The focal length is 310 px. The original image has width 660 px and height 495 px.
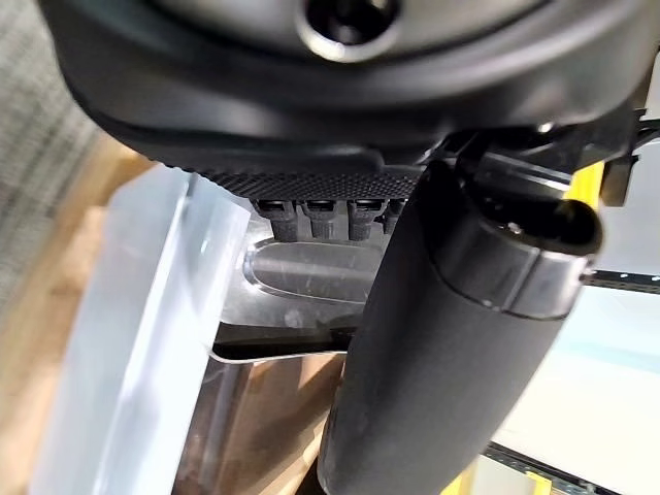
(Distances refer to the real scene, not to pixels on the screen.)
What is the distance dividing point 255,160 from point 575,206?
0.067 metres

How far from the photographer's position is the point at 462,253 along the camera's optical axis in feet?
0.216

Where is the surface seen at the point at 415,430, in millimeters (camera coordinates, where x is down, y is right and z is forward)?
(48, 20, 88)

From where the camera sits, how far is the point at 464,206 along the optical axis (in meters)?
0.063

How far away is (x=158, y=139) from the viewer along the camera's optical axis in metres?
0.061

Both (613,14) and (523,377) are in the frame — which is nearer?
(613,14)

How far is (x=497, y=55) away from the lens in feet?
0.152

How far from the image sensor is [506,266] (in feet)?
0.208

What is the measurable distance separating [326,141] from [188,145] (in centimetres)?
2.8

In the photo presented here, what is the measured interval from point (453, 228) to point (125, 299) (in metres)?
0.155

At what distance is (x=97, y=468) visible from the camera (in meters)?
0.154

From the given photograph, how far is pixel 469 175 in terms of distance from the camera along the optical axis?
6.4cm

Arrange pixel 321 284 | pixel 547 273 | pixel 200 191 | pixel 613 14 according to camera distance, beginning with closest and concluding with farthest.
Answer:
pixel 613 14
pixel 547 273
pixel 200 191
pixel 321 284

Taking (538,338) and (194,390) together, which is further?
(194,390)

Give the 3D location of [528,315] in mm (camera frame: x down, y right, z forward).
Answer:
(12, 40, 67)

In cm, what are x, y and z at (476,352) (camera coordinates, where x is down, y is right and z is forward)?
(2.2, 3.1, 7.3)

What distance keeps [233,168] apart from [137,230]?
0.105 meters

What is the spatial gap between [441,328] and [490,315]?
1.1 centimetres

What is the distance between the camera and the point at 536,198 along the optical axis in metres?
0.063

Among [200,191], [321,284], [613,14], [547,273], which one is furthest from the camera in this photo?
[321,284]

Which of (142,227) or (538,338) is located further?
(142,227)

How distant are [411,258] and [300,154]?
0.035 metres

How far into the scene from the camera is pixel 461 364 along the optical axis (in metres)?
0.075
